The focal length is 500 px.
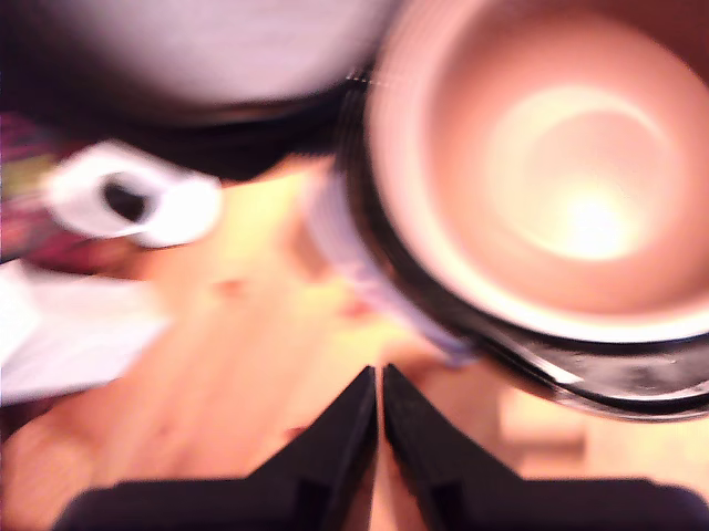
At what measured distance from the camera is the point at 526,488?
5.6cm

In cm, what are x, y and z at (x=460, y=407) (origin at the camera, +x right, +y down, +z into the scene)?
(7.7, 11.0, 38.2)

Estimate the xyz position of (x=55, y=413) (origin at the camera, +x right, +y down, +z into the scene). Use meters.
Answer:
(-0.296, 0.147, 0.494)

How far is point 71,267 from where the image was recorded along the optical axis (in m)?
0.49

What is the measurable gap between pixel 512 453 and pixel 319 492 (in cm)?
33.9

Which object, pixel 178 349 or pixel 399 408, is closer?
pixel 399 408

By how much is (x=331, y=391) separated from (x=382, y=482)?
3.14 inches

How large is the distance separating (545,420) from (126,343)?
0.35 metres

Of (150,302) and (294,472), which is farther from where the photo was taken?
(150,302)

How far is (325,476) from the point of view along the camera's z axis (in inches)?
3.13

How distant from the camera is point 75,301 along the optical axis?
403 millimetres

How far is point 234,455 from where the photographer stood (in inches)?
17.08

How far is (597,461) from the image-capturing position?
0.35 m

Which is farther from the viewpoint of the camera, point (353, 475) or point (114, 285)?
point (114, 285)

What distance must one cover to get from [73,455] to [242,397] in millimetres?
191

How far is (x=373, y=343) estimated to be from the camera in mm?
404

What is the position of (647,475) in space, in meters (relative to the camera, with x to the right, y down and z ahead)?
(0.197, 0.144, 0.343)

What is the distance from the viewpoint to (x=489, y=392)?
376mm

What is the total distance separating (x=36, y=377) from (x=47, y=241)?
15.8 cm

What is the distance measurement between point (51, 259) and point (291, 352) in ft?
0.87

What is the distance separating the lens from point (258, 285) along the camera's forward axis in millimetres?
438
